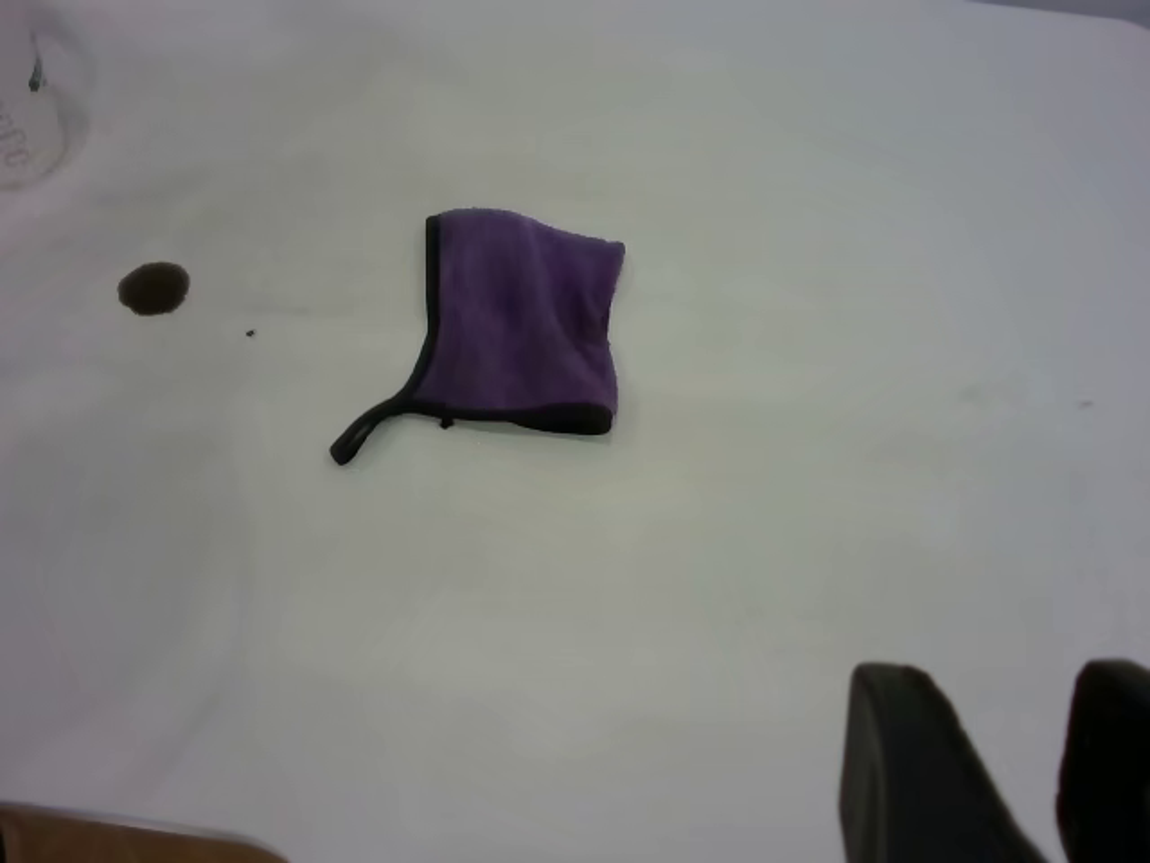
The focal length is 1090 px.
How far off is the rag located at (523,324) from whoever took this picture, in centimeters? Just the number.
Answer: 56.9
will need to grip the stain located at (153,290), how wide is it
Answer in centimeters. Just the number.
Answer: 3.7
